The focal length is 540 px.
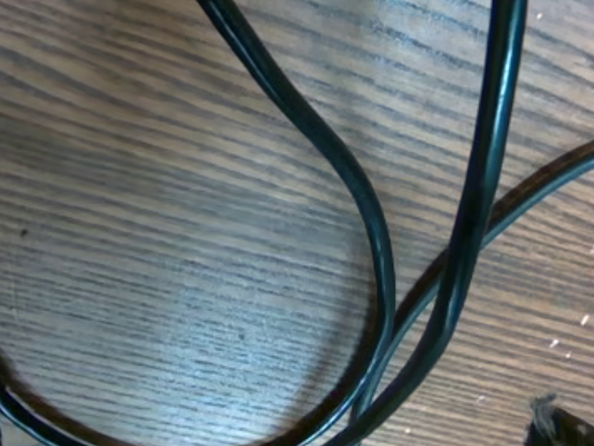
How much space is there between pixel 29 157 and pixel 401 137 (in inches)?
3.61

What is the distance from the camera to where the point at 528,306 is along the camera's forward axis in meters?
0.158

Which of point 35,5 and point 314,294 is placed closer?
point 35,5

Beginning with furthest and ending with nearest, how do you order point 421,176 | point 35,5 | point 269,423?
point 269,423 → point 421,176 → point 35,5

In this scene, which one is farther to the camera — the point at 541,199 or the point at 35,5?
the point at 541,199

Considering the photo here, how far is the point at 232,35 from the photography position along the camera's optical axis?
122 millimetres

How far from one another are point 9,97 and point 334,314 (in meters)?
0.100

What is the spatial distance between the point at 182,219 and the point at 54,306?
0.044 meters

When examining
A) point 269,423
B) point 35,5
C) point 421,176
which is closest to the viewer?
point 35,5

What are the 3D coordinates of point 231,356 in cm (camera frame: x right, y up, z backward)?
(-1.9, -3.8, -15.4)

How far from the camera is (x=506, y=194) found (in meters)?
0.145

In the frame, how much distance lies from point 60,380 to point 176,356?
0.035 m

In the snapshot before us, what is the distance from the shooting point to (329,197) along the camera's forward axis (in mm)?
140

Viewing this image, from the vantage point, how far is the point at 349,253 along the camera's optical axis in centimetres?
14.7

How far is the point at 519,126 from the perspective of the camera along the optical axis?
139 millimetres

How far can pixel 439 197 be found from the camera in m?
0.143

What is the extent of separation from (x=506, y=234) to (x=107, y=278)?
10.8cm

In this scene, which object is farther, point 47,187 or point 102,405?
point 102,405

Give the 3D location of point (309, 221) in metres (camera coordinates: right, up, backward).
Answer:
(0.003, 0.000, -0.142)

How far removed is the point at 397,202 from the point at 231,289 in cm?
5.0

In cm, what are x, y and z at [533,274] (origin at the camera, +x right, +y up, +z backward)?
(6.6, -1.5, -15.4)

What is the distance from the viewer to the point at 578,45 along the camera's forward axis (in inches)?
5.24

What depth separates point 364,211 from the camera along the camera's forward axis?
0.458 ft
